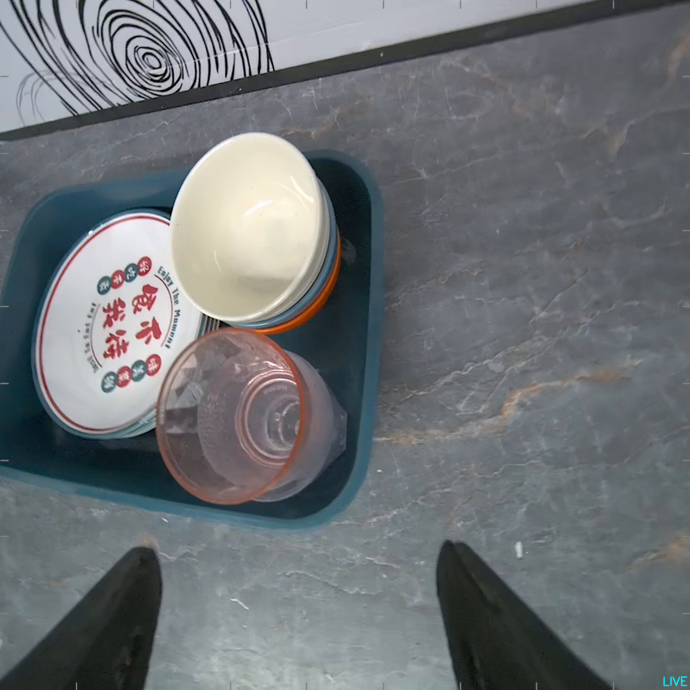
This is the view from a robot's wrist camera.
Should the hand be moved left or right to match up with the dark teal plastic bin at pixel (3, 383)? left
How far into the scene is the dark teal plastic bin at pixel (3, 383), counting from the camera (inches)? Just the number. 14.1
